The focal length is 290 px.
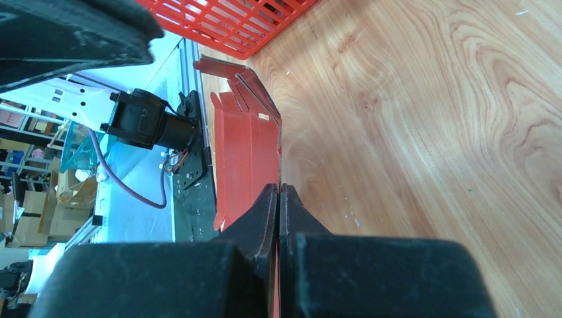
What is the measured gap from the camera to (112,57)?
9.8 centimetres

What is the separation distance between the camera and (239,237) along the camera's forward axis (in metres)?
0.080

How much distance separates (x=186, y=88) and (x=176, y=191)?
232 mm

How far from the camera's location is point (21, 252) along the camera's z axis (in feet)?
10.796

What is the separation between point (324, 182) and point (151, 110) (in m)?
0.302

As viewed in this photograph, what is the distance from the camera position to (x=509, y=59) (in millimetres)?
221

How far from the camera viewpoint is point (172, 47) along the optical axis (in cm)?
72.4

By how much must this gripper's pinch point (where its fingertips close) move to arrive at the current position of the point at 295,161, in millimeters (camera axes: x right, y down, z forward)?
(28, -12, 202)

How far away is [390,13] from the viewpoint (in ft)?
1.005

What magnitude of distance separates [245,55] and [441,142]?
32.5cm

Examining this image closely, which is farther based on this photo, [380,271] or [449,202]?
[449,202]

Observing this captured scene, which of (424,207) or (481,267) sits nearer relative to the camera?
(481,267)

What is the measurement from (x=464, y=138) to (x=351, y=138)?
0.105 meters

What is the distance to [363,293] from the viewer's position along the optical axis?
30mm

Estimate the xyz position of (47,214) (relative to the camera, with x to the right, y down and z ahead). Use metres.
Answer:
(-2.889, 0.713, 3.523)

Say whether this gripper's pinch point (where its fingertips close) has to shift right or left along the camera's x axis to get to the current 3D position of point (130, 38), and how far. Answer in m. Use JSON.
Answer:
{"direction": "left", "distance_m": 0.041}

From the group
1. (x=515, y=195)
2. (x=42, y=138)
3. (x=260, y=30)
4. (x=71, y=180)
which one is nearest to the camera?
(x=515, y=195)

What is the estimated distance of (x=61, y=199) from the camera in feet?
11.092

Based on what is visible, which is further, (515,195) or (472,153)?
(472,153)

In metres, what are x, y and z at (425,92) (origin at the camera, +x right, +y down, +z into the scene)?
(0.136, -0.060, 0.261)

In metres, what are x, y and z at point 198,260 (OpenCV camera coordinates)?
(-0.009, 0.012, 0.033)

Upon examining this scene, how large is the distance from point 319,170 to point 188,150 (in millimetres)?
293

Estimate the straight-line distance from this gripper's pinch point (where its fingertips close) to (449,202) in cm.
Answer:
16.4

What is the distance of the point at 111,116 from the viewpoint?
418 millimetres

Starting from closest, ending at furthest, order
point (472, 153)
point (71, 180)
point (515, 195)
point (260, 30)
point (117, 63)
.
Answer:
point (117, 63)
point (515, 195)
point (472, 153)
point (260, 30)
point (71, 180)

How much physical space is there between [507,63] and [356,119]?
133 millimetres

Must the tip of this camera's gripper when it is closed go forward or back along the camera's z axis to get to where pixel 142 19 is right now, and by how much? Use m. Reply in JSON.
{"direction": "back", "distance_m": 0.055}
